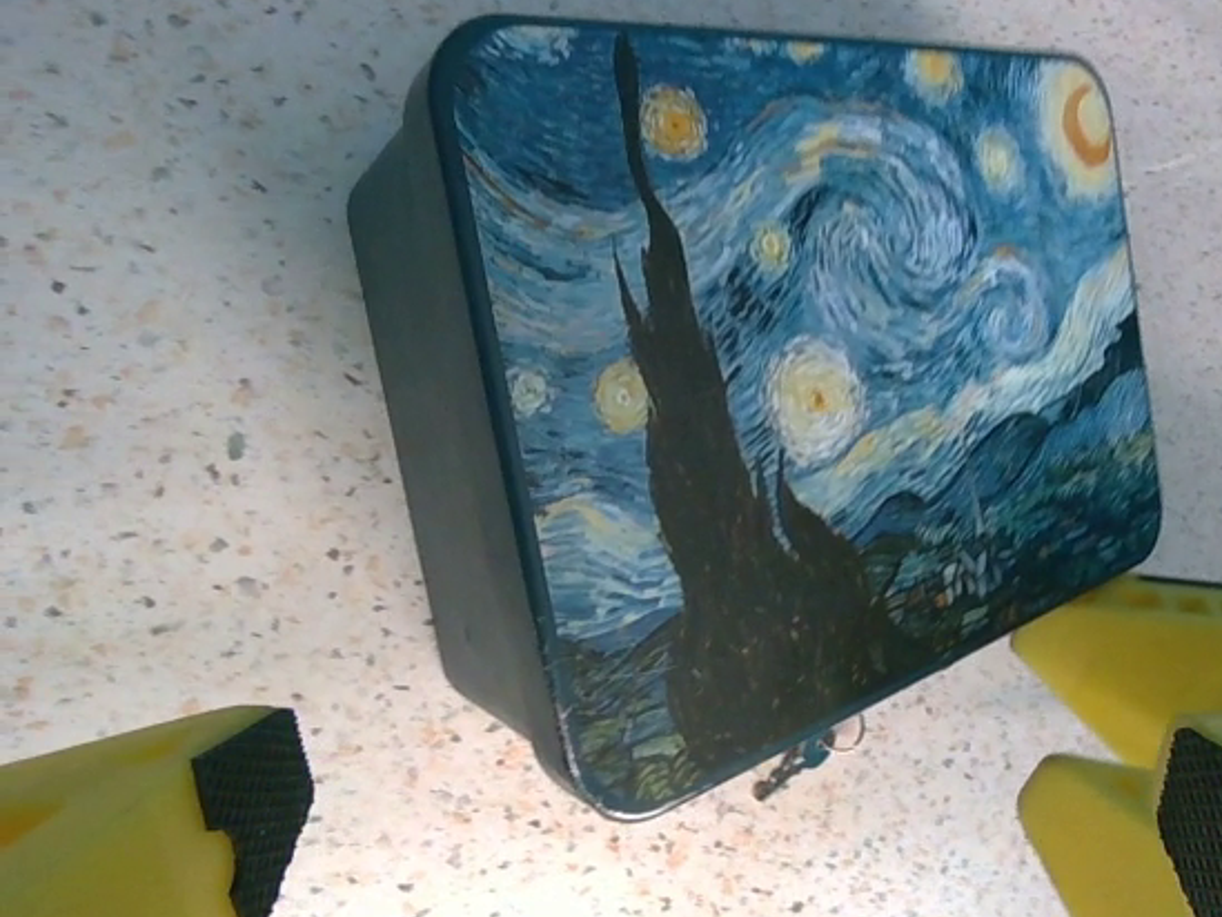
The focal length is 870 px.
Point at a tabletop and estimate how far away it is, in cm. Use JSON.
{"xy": [201, 239], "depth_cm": 17.2}
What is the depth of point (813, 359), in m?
0.162
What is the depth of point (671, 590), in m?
0.144
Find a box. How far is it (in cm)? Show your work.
Pixel: (826, 372)
Edges: (700, 30), (844, 718)
Size in pixels = √((844 − 700)² + (718 − 30)²) = 703 px
Physical size ≈ 12.7 cm
Distance = focal length × physical size ÷ size in pixels = 870 × 12.7 ÷ 703 = 15.7 cm
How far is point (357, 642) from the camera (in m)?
0.186
